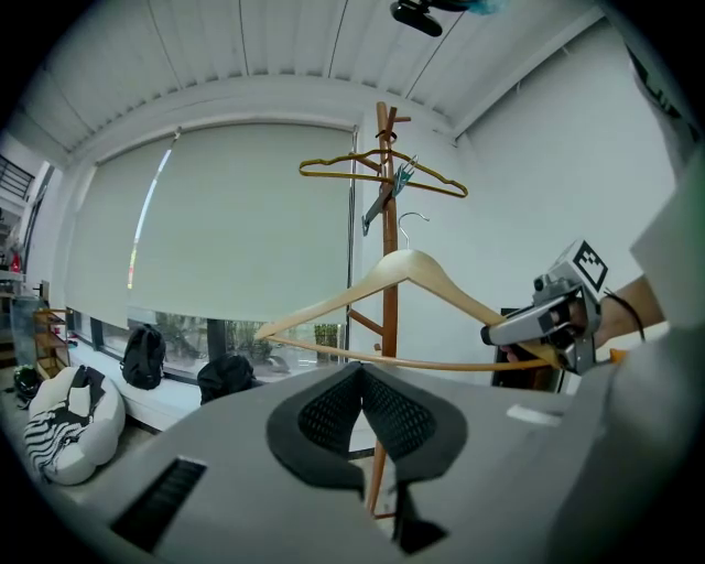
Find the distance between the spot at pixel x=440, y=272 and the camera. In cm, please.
20.0 cm
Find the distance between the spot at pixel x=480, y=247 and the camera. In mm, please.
1193 mm
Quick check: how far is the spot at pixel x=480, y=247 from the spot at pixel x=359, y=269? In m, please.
1.087 m
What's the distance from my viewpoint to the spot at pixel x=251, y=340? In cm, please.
107.1 cm
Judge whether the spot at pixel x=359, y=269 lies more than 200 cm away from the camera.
No
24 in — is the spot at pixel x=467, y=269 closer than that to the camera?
No
